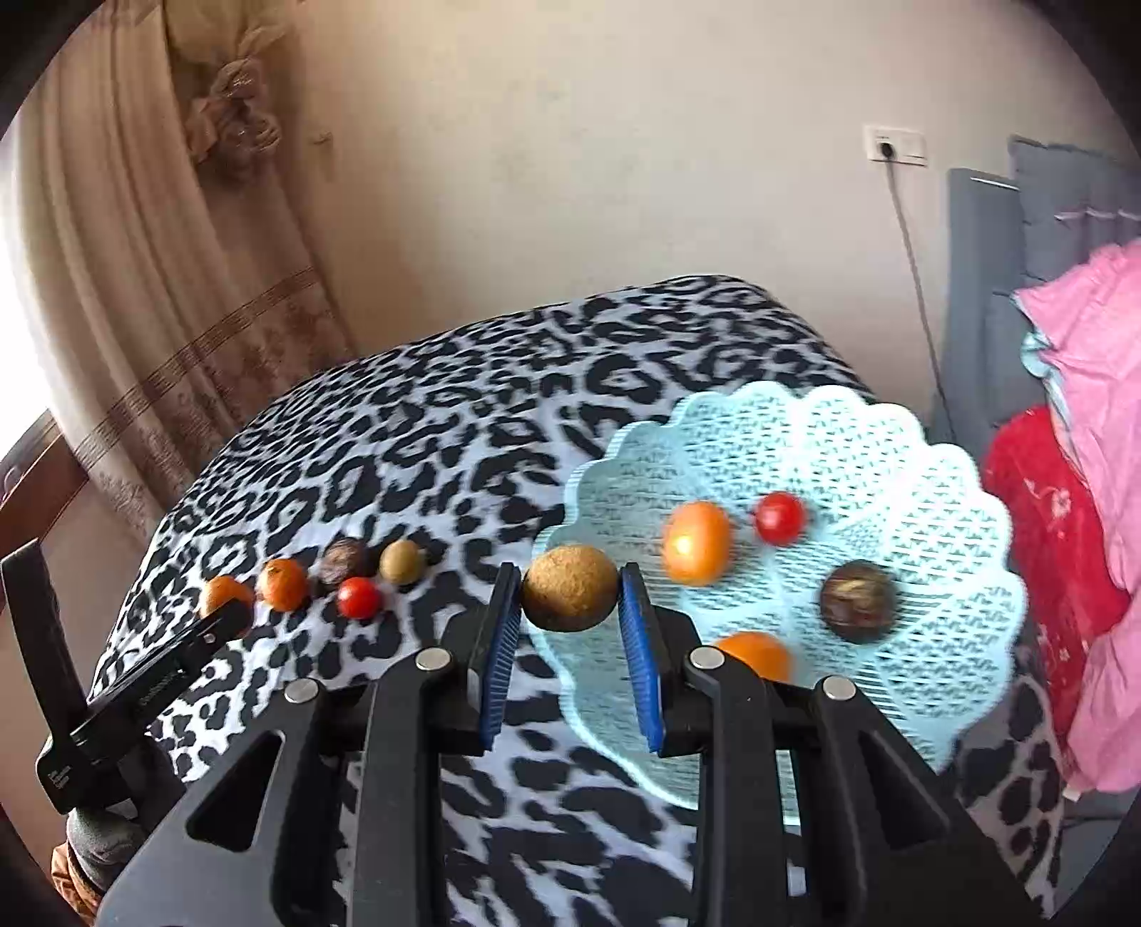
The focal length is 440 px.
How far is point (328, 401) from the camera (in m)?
0.515
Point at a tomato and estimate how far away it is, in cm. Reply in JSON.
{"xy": [778, 516], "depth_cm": 20.2}
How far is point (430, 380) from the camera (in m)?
0.471
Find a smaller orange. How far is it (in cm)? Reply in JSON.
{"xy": [754, 648], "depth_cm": 14.7}
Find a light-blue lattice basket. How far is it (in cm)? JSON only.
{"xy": [893, 500], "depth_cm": 18.5}
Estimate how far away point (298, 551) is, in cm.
31.2
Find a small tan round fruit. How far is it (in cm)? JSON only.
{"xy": [572, 584], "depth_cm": 11.1}
